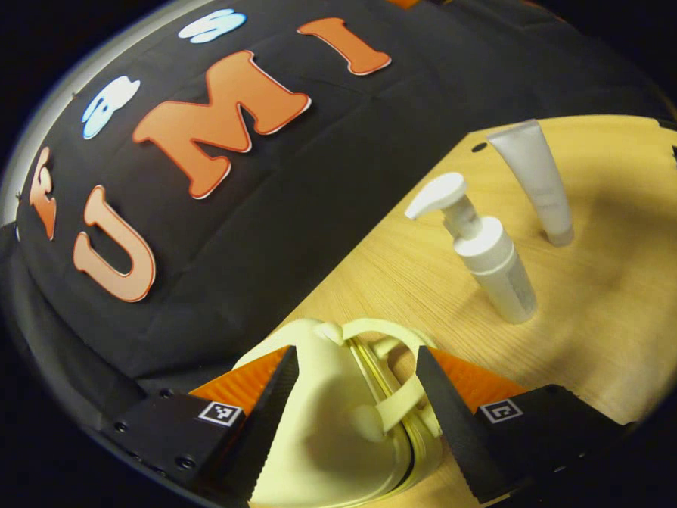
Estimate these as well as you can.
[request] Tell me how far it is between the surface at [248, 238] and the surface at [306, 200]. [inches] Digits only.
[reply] 7.2
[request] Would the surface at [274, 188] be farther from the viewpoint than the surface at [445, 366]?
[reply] yes
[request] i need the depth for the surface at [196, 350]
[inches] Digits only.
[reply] 24.7
